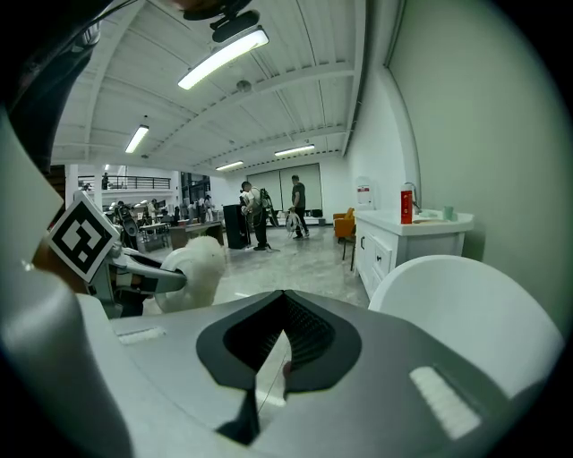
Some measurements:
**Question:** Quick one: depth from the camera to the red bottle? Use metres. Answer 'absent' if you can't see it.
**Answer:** 0.53 metres from the camera.

